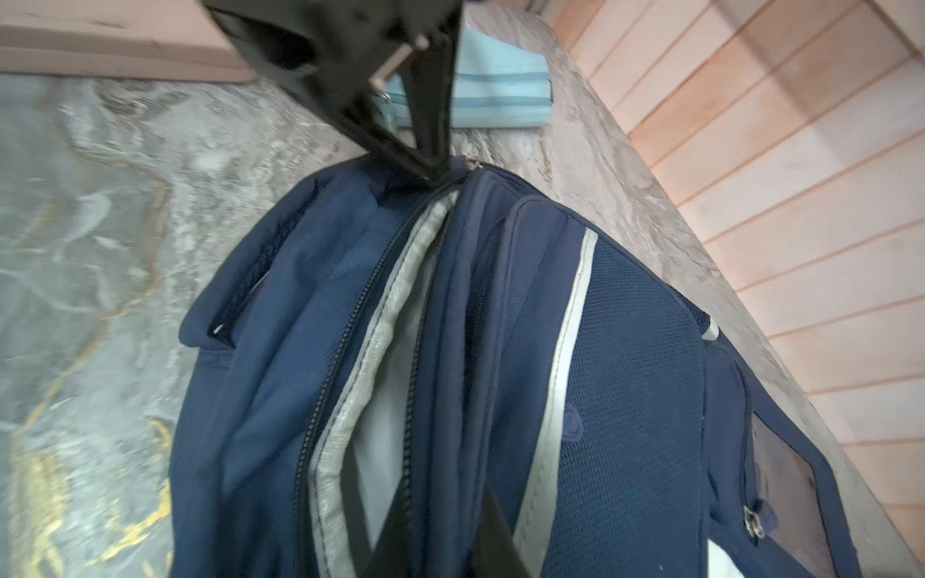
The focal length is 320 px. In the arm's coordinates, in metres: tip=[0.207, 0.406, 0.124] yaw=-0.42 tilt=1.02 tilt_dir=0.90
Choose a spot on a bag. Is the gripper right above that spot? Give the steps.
Bag: pixel (579, 434)
Where the gripper would land: (365, 472)
Error right in the picture ≈ 0.069 m
Error up in the picture ≈ 0.011 m
Picture right, in the arm's axes = (cos(yaw), sin(yaw)) = (cos(-0.42), sin(-0.42)) = (0.913, -0.408)
Picture up, in the arm's axes = (-sin(yaw), cos(yaw)) = (0.408, 0.913)
Move = error right × picture right + error up × picture up = 0.069 × (0.913, -0.408) + 0.011 × (0.408, 0.913) = (0.067, -0.018) m
Target = tip + move = (0.207, 0.406) + (0.067, -0.018) = (0.274, 0.388) m
Length of the move = √(0.067² + (-0.018)²) = 0.069 m
Lined up (within 0.02 m)? 0.069 ≥ 0.02, so no
